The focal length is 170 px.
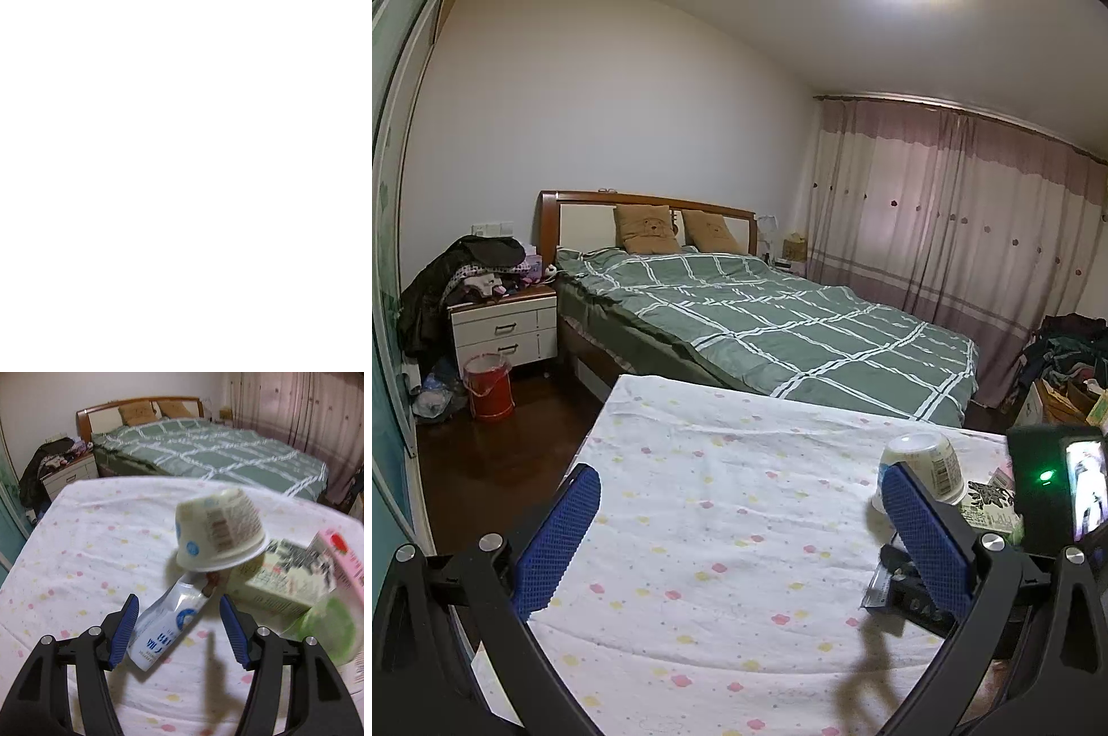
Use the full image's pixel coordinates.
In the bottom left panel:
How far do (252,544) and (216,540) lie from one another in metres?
0.030

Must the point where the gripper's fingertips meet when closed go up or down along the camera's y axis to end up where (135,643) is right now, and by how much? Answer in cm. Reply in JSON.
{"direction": "down", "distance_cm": 2.4}

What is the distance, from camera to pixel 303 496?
1.977 ft

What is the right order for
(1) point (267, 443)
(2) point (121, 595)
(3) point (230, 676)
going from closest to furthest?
(3) point (230, 676), (2) point (121, 595), (1) point (267, 443)

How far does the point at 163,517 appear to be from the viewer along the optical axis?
0.223 meters

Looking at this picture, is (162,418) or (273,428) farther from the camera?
(273,428)

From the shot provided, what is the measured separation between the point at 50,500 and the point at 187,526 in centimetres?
178.2

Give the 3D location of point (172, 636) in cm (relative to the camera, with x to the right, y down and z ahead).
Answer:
(-0.6, 5.9, 11.2)

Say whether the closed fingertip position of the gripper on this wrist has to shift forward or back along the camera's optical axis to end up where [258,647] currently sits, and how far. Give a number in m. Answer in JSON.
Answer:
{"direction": "back", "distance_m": 0.063}

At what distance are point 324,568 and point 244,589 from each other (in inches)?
3.97

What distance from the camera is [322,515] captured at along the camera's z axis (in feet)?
0.704

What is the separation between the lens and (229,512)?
0.122 metres

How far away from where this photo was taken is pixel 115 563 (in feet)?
0.587

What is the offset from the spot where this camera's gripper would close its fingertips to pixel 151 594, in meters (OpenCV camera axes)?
(-0.027, 0.000, 0.028)

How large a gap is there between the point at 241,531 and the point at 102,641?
4.49 inches

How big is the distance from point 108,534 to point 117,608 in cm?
10.3

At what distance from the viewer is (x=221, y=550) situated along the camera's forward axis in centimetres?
12.6

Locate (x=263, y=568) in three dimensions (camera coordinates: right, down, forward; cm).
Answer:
(7.2, 1.3, 13.9)

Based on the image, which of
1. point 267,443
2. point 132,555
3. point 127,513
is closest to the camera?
point 132,555

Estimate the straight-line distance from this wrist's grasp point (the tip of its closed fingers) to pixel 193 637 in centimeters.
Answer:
3.4

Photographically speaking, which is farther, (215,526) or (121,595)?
(121,595)

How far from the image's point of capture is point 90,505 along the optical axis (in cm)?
24.1

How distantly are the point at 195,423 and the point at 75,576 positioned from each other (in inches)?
90.59

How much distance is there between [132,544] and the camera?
7.73 inches

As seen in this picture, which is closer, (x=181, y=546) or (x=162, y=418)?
(x=181, y=546)

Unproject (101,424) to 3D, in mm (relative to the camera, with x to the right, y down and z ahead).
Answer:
(-907, -1481, 1385)

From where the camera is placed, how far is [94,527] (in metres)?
0.216
